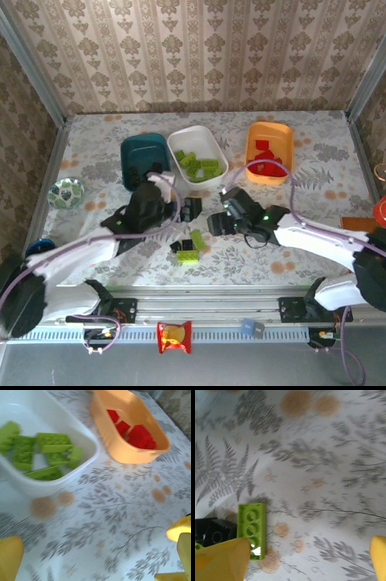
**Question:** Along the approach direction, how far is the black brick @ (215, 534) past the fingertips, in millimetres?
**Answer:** about 67 mm

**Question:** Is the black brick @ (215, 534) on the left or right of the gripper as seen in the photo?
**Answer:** left

